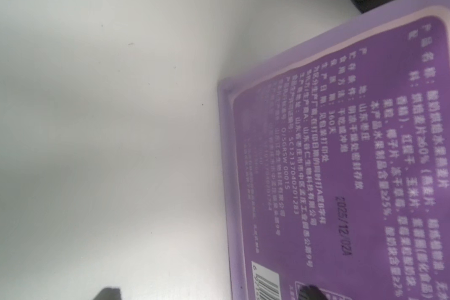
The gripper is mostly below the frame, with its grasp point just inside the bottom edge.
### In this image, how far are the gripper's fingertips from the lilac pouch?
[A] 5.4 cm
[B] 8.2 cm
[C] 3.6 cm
[B] 8.2 cm

